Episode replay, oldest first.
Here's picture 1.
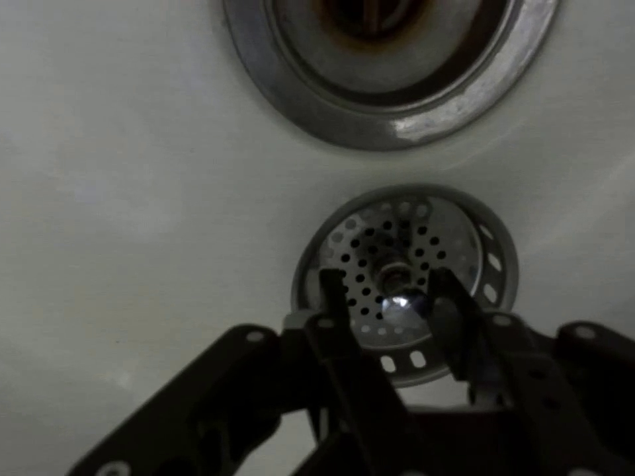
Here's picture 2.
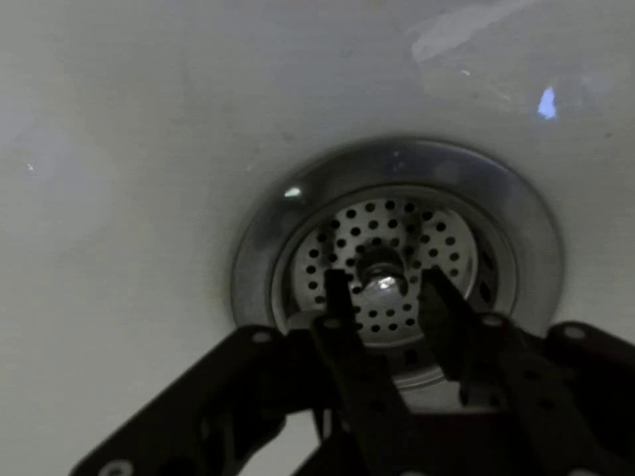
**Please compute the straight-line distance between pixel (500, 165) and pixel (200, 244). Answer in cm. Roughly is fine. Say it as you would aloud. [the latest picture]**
ten centimetres

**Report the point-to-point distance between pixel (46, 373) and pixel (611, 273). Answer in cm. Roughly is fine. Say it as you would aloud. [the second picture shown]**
twenty centimetres

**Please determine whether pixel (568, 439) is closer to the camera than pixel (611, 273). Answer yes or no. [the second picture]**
yes

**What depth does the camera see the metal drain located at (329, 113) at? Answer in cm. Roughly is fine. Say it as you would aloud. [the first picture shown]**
eighteen centimetres

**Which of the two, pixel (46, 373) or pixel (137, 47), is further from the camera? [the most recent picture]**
pixel (46, 373)

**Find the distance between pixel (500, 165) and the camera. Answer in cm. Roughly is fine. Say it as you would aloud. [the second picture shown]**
fifteen centimetres

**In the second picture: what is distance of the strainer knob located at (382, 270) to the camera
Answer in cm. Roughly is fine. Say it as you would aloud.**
seventeen centimetres

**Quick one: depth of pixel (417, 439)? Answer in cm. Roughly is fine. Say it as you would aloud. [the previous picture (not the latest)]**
eight centimetres

